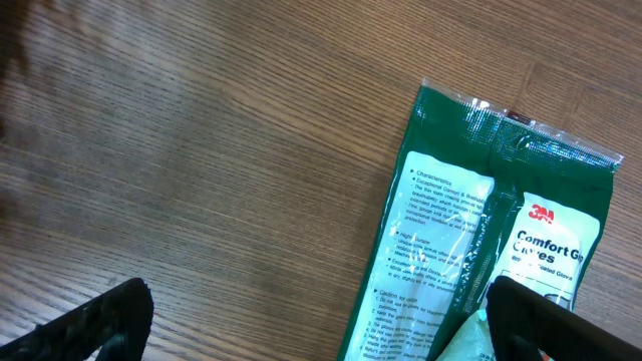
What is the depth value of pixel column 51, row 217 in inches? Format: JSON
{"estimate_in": 6.8}
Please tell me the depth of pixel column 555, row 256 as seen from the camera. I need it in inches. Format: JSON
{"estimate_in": 7.4}
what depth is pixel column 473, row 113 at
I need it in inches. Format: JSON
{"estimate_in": 7.5}
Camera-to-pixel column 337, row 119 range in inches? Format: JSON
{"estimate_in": 7.3}
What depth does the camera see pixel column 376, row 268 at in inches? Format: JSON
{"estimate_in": 7.0}
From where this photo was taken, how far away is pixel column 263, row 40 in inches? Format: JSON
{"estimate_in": 7.1}
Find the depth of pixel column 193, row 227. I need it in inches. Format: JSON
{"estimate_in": 7.1}
